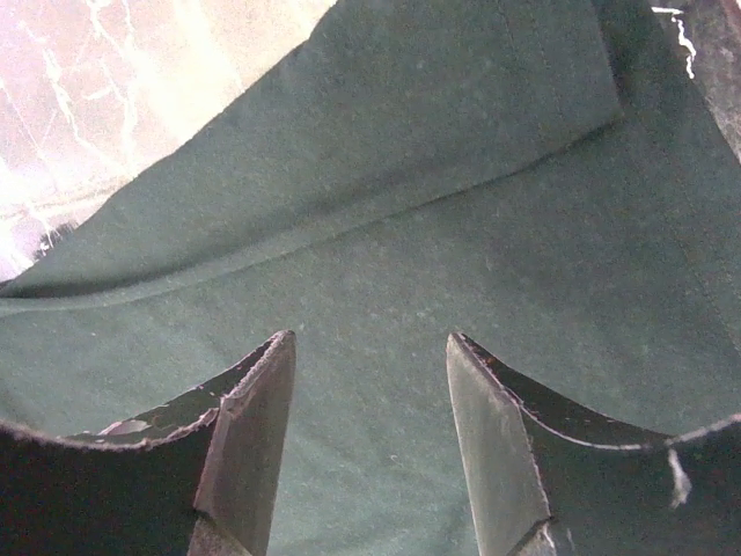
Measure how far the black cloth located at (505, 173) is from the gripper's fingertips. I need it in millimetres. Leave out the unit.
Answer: 71
